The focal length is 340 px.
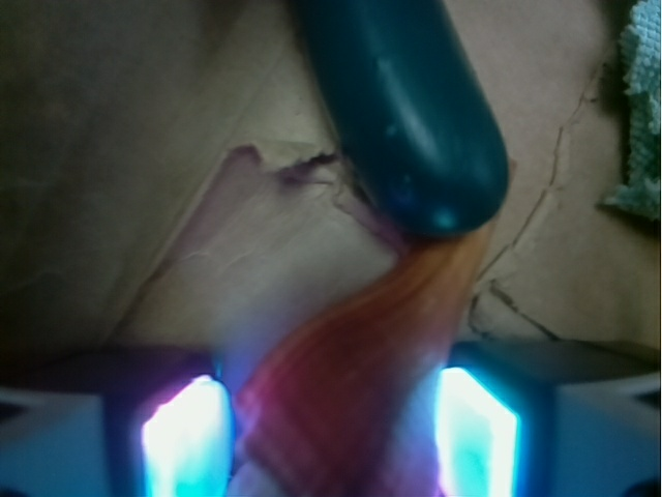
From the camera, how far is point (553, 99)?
70 millimetres

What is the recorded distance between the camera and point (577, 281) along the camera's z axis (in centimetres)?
6.9

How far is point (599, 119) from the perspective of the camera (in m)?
0.07

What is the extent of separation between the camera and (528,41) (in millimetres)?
70

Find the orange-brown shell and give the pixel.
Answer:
[362, 374]

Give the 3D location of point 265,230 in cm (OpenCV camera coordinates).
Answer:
(-0.9, -0.4, 6.3)

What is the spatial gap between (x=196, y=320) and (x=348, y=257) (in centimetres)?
3.1

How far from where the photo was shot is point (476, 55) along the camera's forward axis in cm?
6.9

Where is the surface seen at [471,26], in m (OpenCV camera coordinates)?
(0.034, -0.049, 0.069)

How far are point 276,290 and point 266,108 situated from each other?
0.04 meters

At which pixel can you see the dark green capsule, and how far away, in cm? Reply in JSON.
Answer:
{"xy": [415, 114], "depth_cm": 5.6}

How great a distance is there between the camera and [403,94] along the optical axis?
0.183ft

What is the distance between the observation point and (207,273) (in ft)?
0.21

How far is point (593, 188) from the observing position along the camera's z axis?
7.0cm

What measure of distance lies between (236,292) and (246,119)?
33 millimetres
